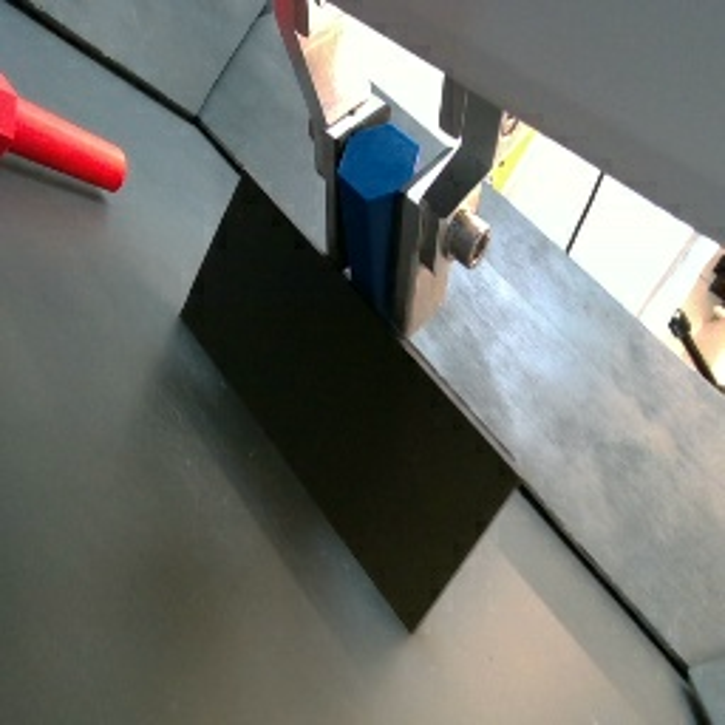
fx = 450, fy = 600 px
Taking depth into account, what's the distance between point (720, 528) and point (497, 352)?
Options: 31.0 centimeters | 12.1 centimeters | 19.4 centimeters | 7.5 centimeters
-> 19.4 centimeters
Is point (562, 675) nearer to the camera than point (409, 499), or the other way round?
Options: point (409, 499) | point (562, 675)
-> point (409, 499)
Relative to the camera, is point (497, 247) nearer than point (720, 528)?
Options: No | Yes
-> No
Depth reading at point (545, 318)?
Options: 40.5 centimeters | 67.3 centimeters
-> 40.5 centimeters
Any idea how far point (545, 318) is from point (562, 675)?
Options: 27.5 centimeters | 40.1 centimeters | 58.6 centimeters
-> 27.5 centimeters
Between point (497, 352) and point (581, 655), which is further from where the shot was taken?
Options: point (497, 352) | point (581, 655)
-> point (497, 352)
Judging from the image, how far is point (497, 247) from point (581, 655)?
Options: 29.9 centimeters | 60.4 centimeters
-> 29.9 centimeters
